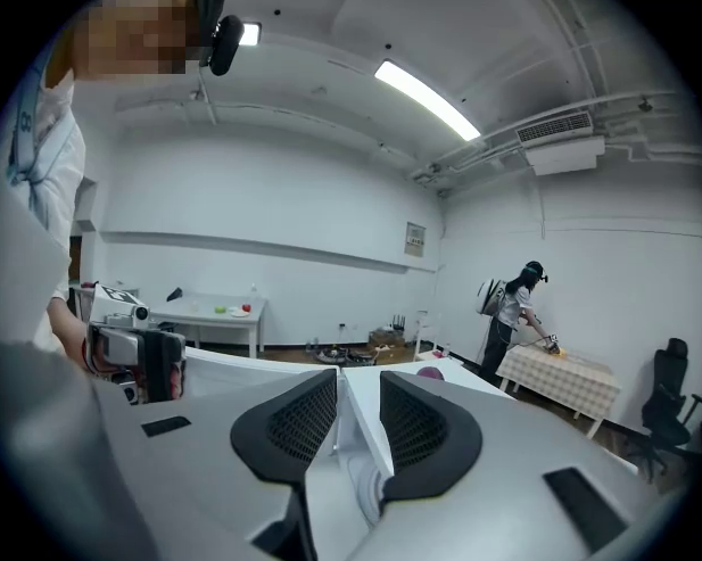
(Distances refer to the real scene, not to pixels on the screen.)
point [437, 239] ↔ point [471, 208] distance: 2.9 ft
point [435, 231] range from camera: 10.3 ft
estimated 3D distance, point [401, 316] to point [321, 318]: 4.9 ft
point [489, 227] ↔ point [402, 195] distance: 5.1 ft
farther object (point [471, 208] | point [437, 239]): point [437, 239]
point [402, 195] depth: 9.1 ft
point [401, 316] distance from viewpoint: 10.1 ft
